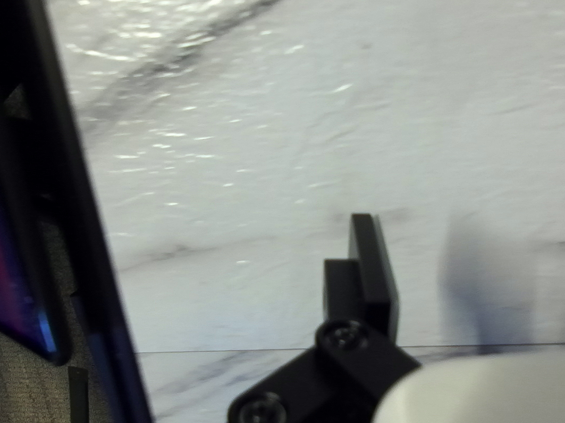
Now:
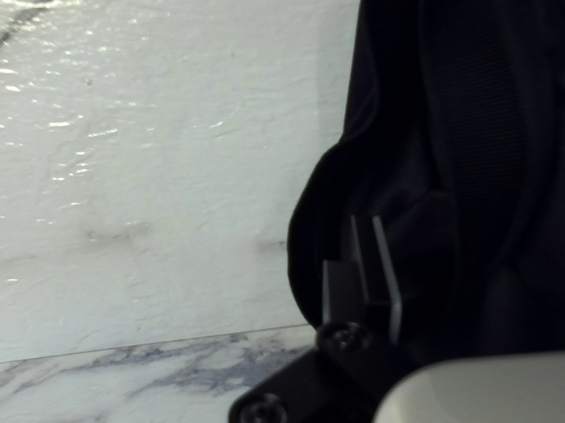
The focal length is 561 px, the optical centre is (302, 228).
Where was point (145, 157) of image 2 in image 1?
[416, 134]
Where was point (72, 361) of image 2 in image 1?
hidden
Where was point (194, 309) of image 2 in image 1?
[441, 311]
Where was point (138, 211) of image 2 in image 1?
[397, 195]
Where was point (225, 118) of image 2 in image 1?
[519, 91]
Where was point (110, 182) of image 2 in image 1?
[370, 160]
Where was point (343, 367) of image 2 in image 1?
on the gripper
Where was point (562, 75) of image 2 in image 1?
out of view
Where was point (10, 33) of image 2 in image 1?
out of view
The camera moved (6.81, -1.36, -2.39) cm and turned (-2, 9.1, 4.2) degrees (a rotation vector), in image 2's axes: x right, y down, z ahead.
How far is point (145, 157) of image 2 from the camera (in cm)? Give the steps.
In image 1: (416, 134)
Lens distortion: small
Corrected for the turn = (416, 134) rotated by (2, -9.1, -4.2) degrees = (318, 111)
Shift in x = 318 - 145 = 173 px
Pixels from centre = 318 - 302 = 16 px
Depth = (focal length * move right - pixels from centre * move ahead) / shift = (561 * 6.81 - 16 * (-2.39)) / 173 = (3820.41 - (-38.24)) / 173 = 3858.65 / 173 = 22.3 cm
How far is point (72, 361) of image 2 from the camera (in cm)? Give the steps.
In image 1: hidden, so can't triangulate
Depth by eye ≈ 25.7 cm
